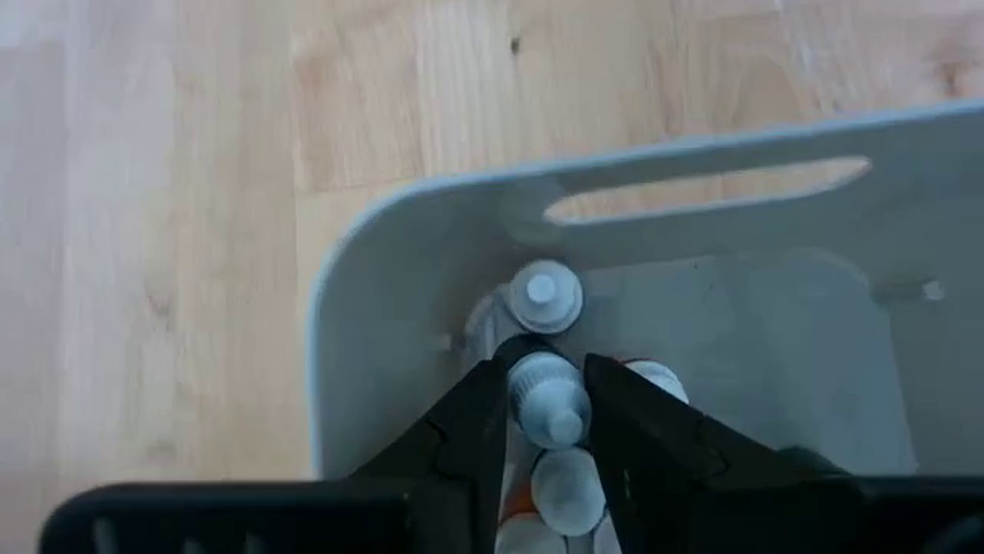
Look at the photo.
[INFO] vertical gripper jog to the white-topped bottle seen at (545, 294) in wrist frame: Up 16 millimeters.
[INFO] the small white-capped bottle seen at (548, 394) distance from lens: 88 millimeters.
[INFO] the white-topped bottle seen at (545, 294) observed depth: 108 millimeters.
